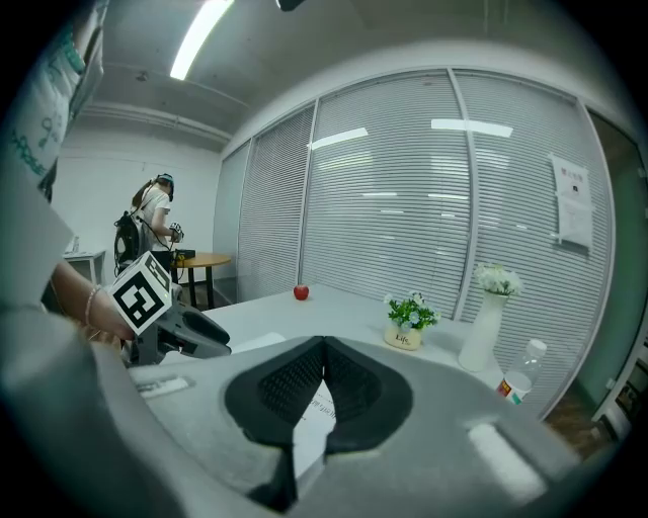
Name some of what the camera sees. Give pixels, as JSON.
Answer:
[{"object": "person", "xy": [152, 228]}]

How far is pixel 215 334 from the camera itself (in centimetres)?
22.8

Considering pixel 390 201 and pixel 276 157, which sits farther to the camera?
pixel 276 157

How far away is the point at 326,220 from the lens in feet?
3.563

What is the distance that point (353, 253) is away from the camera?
98.2 cm

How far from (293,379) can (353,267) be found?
940mm

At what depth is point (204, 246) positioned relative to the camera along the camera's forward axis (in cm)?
231.3

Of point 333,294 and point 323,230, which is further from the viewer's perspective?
point 323,230

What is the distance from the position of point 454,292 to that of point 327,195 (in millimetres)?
1016

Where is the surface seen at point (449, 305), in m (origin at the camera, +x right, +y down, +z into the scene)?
(0.670, 0.244, 0.673)

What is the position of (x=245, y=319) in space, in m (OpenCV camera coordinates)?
(-0.297, 0.224, 0.518)

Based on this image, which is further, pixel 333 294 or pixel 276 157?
pixel 276 157

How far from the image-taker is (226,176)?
2115mm

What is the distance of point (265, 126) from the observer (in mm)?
1456

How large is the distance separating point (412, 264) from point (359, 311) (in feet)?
1.294

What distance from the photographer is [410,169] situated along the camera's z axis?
0.749 metres

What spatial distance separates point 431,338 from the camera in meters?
0.487

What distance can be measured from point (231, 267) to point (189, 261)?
680mm
